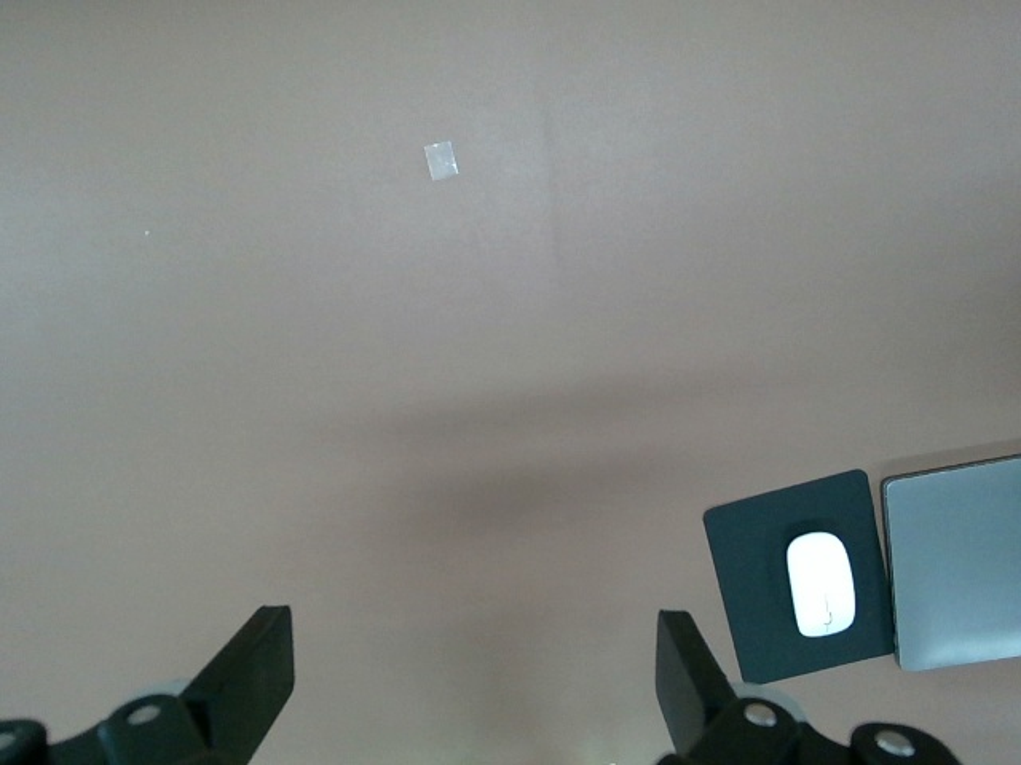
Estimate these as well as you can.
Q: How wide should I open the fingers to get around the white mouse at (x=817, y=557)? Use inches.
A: 2.3
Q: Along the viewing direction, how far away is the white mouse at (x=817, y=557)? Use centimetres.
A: 59.6
